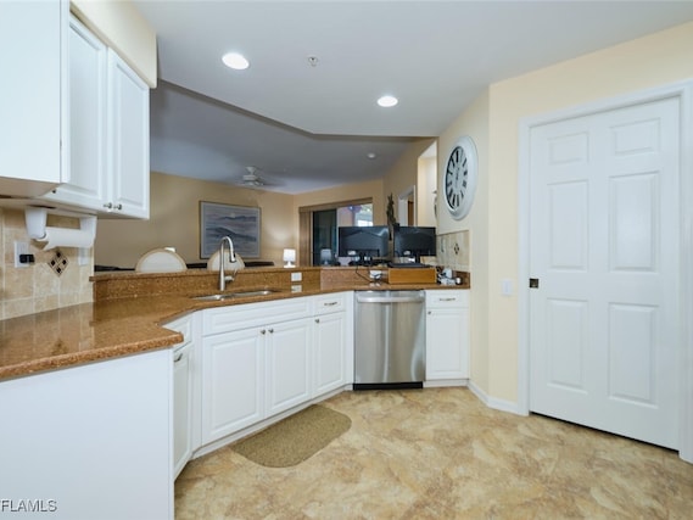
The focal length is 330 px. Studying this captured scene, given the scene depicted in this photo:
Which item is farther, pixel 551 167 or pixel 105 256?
pixel 105 256

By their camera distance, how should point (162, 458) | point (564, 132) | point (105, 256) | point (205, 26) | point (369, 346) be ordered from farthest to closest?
point (105, 256)
point (369, 346)
point (564, 132)
point (205, 26)
point (162, 458)

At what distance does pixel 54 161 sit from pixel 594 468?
2710mm

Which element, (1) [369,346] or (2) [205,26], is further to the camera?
(1) [369,346]

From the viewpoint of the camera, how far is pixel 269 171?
5668 millimetres

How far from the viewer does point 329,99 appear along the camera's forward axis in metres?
2.57

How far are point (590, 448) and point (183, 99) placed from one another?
409 centimetres

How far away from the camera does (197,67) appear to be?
2137 millimetres

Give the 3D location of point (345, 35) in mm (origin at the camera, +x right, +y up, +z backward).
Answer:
(-2, 1252, -1825)

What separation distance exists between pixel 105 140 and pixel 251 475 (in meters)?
1.73

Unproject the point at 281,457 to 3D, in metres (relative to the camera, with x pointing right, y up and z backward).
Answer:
(-0.35, -1.09, -1.83)

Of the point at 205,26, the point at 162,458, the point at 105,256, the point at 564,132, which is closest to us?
the point at 162,458

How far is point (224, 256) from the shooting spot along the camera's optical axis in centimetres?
277

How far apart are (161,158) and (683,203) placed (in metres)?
5.91

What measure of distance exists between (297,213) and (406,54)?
233 inches

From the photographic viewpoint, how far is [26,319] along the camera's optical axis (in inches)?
55.1

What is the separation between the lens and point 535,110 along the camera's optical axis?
2175 mm

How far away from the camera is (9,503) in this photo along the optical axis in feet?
2.95

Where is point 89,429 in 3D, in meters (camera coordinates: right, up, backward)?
(-0.78, -0.51, -1.03)

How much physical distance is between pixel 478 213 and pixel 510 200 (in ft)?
0.93

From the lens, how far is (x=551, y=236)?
7.04 feet

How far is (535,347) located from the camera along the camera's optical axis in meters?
2.21

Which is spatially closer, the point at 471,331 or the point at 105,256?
the point at 471,331
